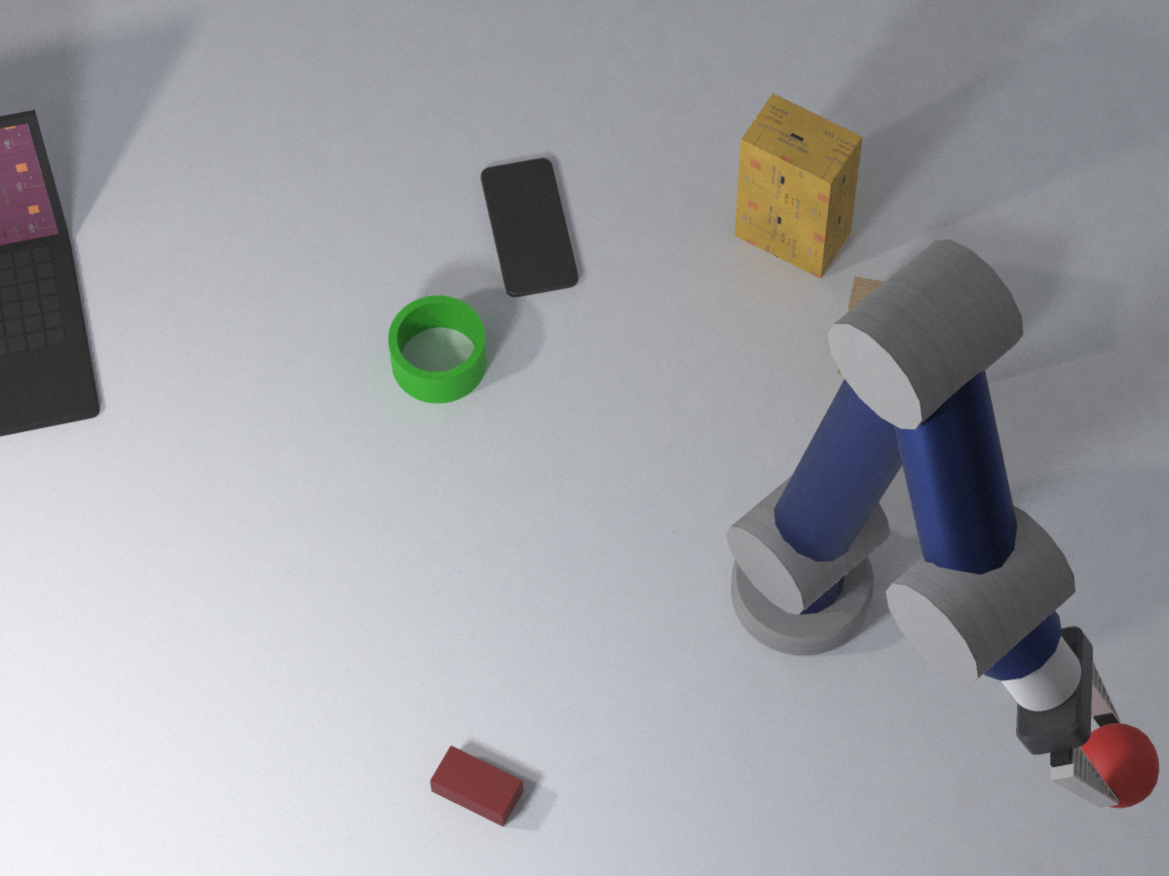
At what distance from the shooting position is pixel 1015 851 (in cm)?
285.9

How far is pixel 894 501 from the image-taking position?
3022 mm

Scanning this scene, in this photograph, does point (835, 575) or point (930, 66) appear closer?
point (835, 575)

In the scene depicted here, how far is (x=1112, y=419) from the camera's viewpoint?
3060mm

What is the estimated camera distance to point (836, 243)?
3.124 m

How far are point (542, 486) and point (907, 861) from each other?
501 millimetres

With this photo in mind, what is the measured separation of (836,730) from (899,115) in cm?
67.4

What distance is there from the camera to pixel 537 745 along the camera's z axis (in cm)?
291.1

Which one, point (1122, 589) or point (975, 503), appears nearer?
point (975, 503)

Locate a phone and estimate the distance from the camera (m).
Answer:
[529, 228], 3.157 m

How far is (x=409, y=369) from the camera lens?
3.039 metres

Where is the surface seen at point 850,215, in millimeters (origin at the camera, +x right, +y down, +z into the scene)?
(260, -218, 3123)

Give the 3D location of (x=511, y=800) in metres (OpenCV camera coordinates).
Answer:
(-0.065, 0.325, 2.860)

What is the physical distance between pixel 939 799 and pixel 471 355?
2.006 feet

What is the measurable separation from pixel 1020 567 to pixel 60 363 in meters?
1.071

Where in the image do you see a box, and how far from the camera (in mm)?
[797,185], 3016 mm

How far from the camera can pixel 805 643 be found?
9.585ft

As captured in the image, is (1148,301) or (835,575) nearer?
(835,575)

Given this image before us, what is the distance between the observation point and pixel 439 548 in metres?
3.004
